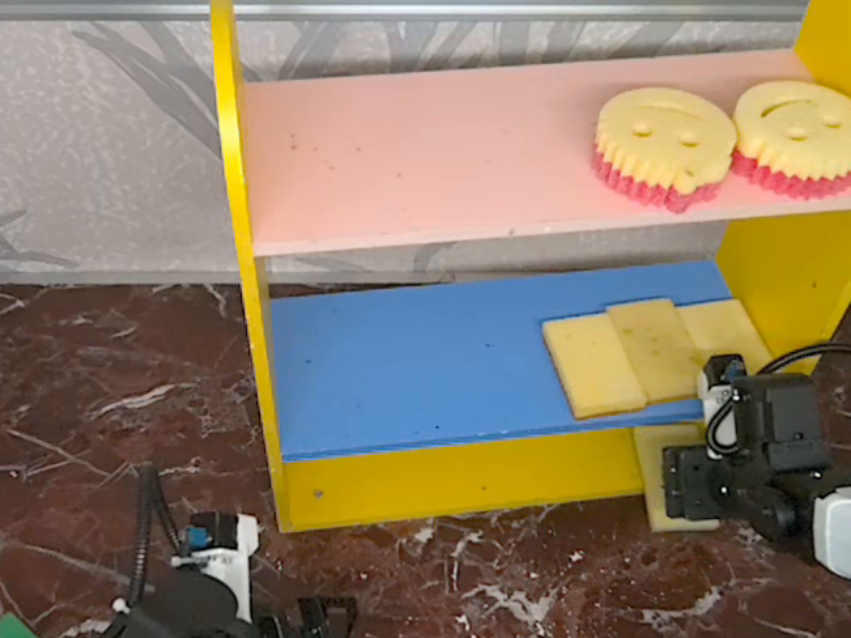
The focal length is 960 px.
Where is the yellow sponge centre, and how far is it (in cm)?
(660, 351), 95.0 cm
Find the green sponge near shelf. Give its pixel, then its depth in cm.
(645, 441), 103.0 cm
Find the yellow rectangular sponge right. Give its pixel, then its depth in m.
(723, 330), 0.971 m
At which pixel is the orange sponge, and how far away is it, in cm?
(590, 356), 95.2 cm
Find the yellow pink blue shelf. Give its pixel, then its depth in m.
(409, 254), 1.267 m
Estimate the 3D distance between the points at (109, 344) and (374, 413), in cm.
41.9
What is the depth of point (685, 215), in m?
0.715
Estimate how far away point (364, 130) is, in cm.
77.9
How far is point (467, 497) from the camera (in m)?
1.017
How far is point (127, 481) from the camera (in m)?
1.050
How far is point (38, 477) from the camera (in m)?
1.051
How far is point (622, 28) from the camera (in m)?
1.021
